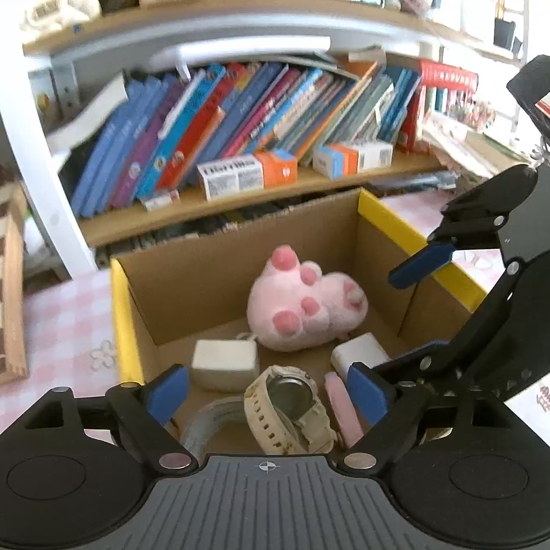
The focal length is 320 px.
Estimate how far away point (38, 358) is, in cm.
29.8
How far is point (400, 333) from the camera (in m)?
0.295
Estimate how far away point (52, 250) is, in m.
0.431
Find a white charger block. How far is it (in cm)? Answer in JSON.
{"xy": [224, 365], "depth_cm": 24.4}
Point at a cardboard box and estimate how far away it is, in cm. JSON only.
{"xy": [184, 291], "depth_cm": 27.4}
